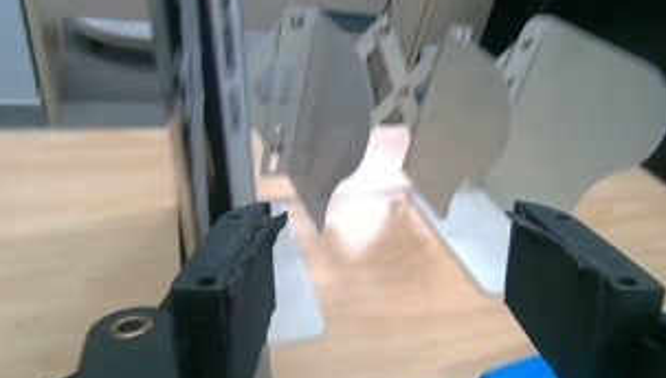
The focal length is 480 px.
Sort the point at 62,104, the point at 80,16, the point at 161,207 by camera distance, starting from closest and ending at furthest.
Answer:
the point at 161,207 < the point at 80,16 < the point at 62,104

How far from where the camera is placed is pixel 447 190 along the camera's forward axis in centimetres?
38.3

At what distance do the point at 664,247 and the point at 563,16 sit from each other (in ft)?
3.894

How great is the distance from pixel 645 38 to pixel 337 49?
1.389 meters

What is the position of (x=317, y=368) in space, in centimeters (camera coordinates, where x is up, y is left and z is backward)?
(-10.7, 0.9, -28.0)

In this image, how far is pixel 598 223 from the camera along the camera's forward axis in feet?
1.563

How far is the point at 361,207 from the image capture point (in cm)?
41.7

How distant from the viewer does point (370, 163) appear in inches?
18.84

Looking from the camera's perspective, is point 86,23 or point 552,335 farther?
point 86,23

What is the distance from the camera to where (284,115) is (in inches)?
14.12

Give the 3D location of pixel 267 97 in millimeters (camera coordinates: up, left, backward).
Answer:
(66, 47, -349)

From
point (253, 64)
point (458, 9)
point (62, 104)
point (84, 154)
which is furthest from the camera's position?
point (458, 9)

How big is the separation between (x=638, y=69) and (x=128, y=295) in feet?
1.223

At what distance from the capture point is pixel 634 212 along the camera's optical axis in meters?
0.512

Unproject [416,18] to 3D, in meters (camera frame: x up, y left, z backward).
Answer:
(0.598, -0.294, -1.700)

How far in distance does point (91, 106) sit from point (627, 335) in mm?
1752

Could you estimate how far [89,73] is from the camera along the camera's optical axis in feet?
5.736

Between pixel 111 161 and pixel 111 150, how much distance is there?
0.017 metres

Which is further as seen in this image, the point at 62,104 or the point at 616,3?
the point at 62,104

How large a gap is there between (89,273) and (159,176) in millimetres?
112

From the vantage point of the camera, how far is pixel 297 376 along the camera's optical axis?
0.273m

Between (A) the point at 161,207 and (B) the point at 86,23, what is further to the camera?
(B) the point at 86,23

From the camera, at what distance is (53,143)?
400 millimetres
